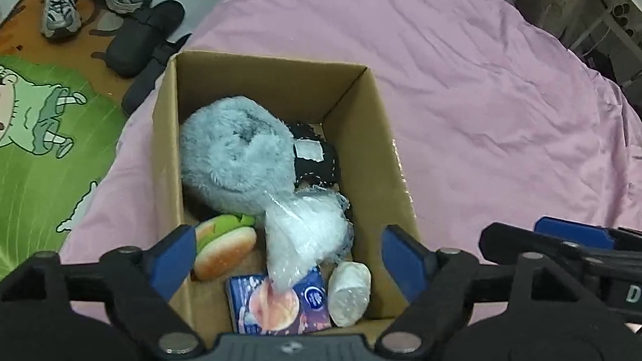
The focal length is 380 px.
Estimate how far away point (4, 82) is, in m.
0.76
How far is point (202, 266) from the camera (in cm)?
23.6
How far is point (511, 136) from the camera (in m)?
0.45
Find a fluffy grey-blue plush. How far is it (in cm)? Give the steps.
Pixel: (236, 149)
Edges: (235, 97), (239, 213)
Size in the image = sqrt((239 - 235)^2 + (213 - 97)^2) = 116 px
Physical size: about 8.4 cm
Depth = focal length * physical size / size in the image = 380 * 8.4 / 116 = 27.5 cm
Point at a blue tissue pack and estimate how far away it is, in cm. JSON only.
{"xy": [298, 310], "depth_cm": 26.3}
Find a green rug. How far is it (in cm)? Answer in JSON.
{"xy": [19, 149], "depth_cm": 70.4}
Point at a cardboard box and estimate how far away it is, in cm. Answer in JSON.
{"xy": [335, 96], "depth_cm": 32.8}
